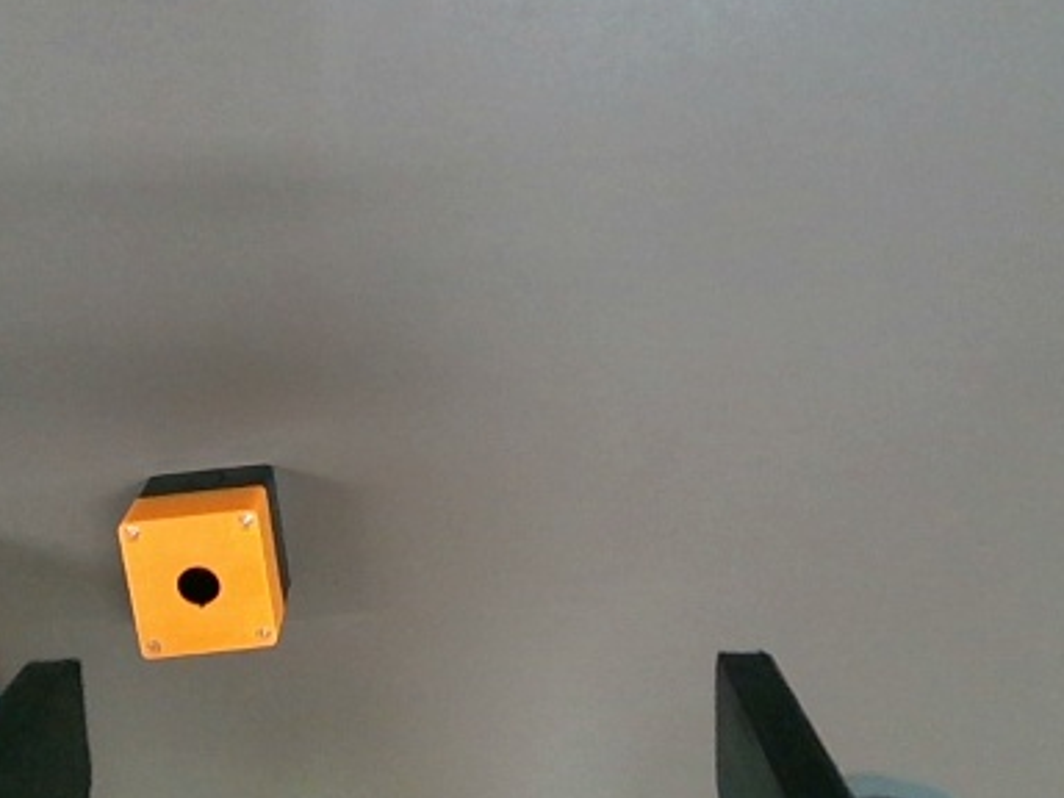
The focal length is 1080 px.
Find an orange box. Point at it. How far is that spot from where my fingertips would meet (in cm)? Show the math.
Where the fingertips would meet: at (401, 671), depth ≈ 16.4 cm
Orange box: at (203, 555), depth ≈ 55.3 cm
Ahead = object depth − fingertip depth = 55.3 − 16.4 = 38.9 cm
Right of the fingertips ≈ -12.8 cm
Down from the fingertips ≈ 8.2 cm
Distance = √(ahead² + right² + down²) = √(38.9² + (-12.8)² + 8.2²) = 41.8 cm
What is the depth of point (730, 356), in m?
0.603
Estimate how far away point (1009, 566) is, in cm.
63.8
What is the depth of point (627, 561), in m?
0.627
